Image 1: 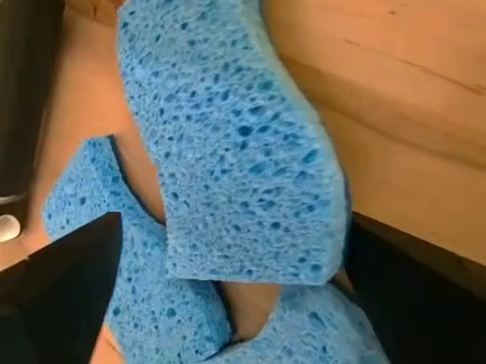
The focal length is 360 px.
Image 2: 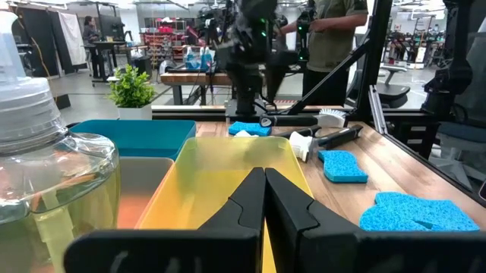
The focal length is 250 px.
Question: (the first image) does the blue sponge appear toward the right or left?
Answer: Left

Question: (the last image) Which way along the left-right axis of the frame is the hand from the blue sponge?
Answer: Left

